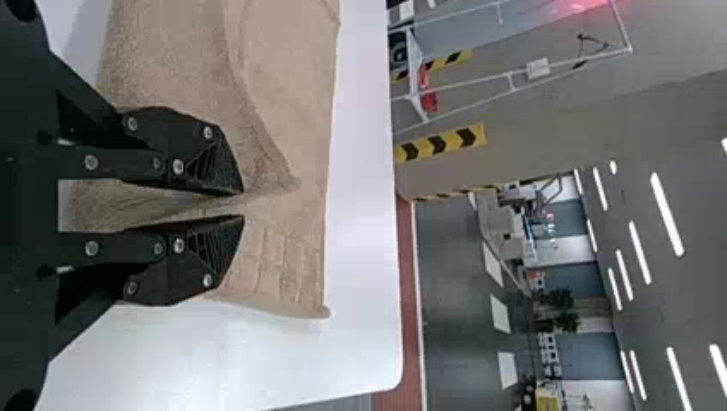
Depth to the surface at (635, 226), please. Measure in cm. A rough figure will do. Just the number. 727
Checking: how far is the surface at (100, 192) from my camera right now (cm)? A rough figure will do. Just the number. 21
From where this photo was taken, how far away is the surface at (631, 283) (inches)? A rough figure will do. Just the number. 330
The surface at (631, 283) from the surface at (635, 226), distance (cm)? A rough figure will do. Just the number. 190
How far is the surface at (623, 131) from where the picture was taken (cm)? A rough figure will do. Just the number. 223
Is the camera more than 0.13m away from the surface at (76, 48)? Yes
